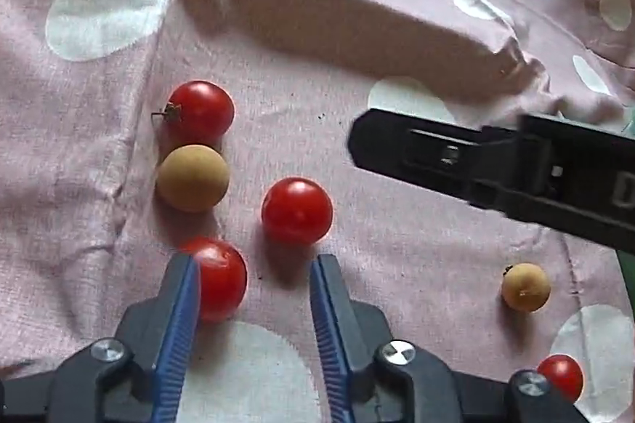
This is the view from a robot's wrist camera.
the red tomato @ <295, 209> width (real)	29 millimeters.
the red tomato @ <295, 209> camera range	171 millimeters.
